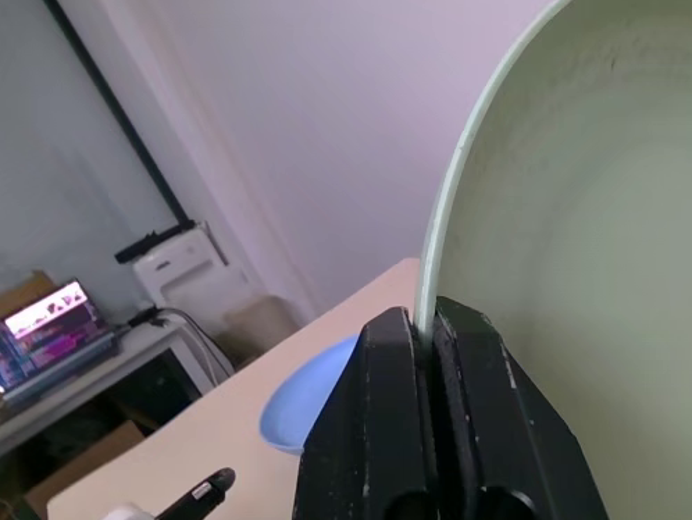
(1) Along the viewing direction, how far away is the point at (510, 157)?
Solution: 4.5 in
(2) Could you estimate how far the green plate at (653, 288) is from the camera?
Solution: 5.3 in
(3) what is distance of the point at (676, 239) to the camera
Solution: 5.5 in
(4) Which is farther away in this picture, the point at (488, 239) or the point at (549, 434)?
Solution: the point at (488, 239)
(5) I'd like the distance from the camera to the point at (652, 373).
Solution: 5.0 in
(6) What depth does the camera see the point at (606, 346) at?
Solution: 4.9 in
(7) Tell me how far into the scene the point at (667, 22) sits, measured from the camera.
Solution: 4.9 in
